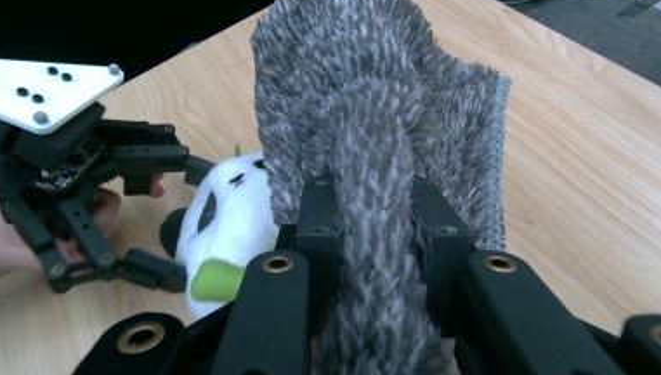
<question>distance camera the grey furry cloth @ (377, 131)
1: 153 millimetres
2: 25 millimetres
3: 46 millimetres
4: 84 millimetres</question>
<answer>4</answer>
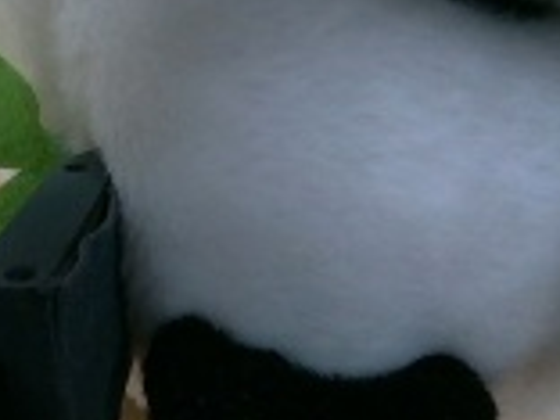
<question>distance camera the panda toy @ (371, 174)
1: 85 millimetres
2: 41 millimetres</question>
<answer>1</answer>
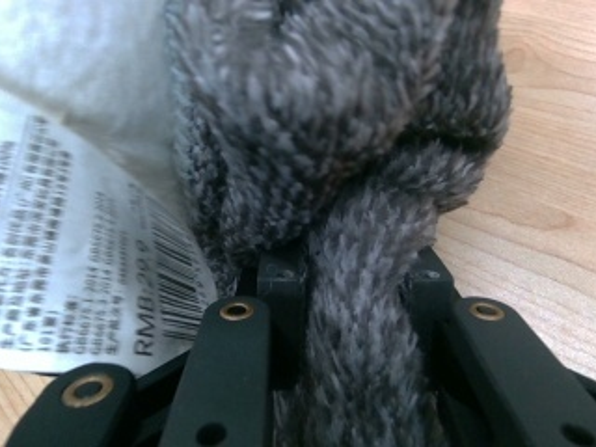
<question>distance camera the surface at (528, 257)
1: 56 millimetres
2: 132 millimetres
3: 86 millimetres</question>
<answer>2</answer>
